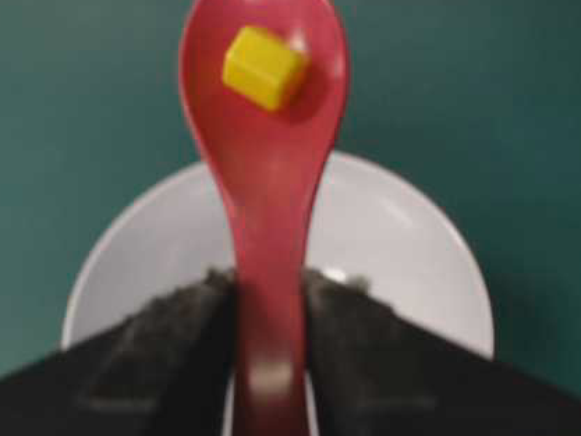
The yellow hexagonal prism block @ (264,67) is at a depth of 17 centimetres.
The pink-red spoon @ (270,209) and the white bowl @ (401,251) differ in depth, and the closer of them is the pink-red spoon.
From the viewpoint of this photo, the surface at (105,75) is 47 centimetres away.
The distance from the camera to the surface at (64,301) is 41 centimetres.
